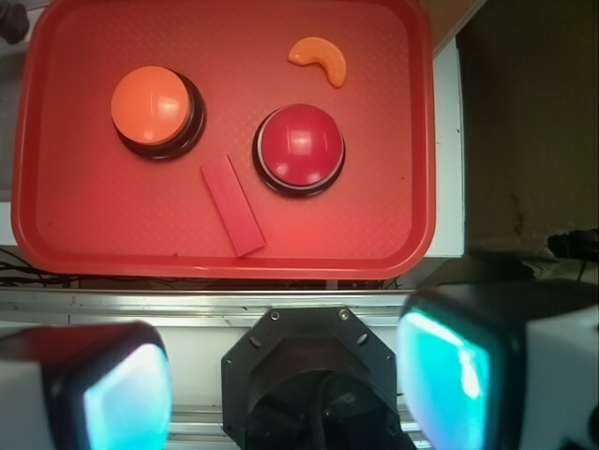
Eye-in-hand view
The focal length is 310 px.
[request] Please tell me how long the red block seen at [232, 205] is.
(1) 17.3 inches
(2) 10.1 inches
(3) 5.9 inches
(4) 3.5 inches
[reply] 4
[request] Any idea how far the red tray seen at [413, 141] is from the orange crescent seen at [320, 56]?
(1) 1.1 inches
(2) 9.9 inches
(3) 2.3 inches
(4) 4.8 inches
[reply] 4
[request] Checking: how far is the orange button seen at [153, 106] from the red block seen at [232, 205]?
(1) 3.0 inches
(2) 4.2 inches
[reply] 2
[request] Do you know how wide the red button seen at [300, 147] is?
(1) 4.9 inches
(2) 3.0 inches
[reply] 2
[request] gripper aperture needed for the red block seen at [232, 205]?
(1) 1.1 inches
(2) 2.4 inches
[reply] 1
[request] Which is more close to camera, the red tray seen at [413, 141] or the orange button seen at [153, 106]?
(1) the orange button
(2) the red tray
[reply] 1
